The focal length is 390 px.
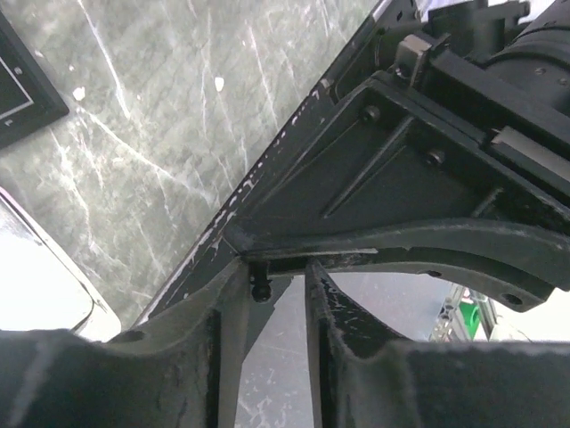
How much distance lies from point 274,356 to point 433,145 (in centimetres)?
31.9

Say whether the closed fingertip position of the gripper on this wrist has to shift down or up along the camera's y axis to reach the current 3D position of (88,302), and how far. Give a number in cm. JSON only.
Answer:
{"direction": "down", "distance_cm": 4.2}

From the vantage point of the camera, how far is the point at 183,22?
28.3 centimetres

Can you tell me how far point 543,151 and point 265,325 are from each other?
30.8cm

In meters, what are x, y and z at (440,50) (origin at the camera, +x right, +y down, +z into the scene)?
(0.055, -0.057, 0.133)

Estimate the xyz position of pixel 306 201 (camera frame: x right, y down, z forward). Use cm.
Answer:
(0.8, -0.5, 14.1)

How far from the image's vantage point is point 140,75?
10.50 inches

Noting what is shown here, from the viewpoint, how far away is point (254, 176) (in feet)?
1.144

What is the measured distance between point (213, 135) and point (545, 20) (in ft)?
0.749

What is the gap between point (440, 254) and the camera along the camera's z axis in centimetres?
14.4

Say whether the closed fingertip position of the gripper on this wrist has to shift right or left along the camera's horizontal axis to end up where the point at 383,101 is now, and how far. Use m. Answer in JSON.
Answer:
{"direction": "right", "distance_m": 0.039}

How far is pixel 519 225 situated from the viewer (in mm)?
114

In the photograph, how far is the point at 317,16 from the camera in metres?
0.377

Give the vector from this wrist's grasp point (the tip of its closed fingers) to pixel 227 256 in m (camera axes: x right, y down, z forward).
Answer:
(-0.047, 0.019, 0.191)

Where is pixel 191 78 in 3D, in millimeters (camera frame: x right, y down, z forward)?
(-71, -103, 294)

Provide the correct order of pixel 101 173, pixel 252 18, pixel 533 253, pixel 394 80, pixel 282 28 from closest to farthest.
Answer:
pixel 533 253
pixel 394 80
pixel 101 173
pixel 252 18
pixel 282 28

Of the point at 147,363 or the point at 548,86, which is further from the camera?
the point at 548,86

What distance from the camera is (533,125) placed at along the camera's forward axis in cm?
12.0

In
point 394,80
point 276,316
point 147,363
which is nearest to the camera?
point 147,363

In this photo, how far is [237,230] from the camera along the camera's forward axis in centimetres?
13.9

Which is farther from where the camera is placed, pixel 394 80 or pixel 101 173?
pixel 101 173

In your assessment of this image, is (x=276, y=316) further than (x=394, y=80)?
Yes

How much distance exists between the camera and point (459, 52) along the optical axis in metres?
0.350

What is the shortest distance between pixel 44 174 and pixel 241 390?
259 millimetres

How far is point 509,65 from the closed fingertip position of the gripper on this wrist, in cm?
12.0

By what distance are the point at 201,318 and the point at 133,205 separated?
0.213 meters

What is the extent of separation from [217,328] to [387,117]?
9.9cm
